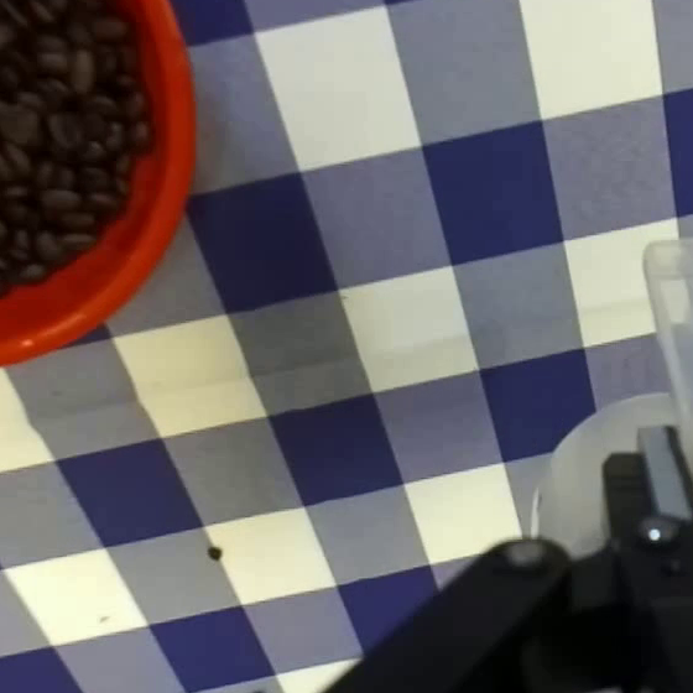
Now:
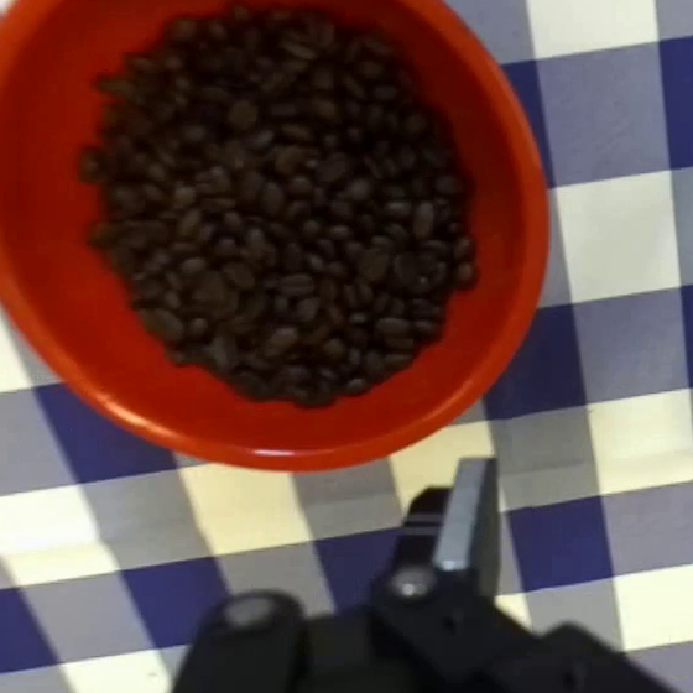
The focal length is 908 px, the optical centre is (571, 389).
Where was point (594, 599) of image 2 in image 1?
[386, 510]
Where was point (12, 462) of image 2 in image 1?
out of view
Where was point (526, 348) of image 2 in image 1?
[255, 227]
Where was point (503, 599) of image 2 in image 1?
[282, 516]
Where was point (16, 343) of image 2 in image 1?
out of view
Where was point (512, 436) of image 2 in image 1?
[258, 329]
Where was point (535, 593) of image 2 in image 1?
[317, 507]
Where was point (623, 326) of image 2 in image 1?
[364, 196]
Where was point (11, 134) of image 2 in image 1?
out of view
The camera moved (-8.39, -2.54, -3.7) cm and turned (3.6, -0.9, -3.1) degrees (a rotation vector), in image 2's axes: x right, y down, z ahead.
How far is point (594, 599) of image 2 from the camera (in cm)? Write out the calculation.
Same point in image 1: (386, 510)
Lens distortion: small
Corrected for the turn = (386, 510) rotated by (-3.6, 0.9, 3.1) degrees = (391, 558)
Disparity in x = 391 − 594 = -203 px
Pixels from centre = 391 − 571 = -180 px
Depth = (focal length × move right − pixels from centre × move ahead) ÷ disparity = (908 × (-8.39) − (-180) × (-3.7)) ÷ (-203) = (-7618.12 − 666) ÷ (-203) = -8284.12 ÷ (-203) = 40.8 cm
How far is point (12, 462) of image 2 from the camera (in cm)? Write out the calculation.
Same point in image 1: out of view, so can't triangulate
Estimated depth ≈ 36.1 cm
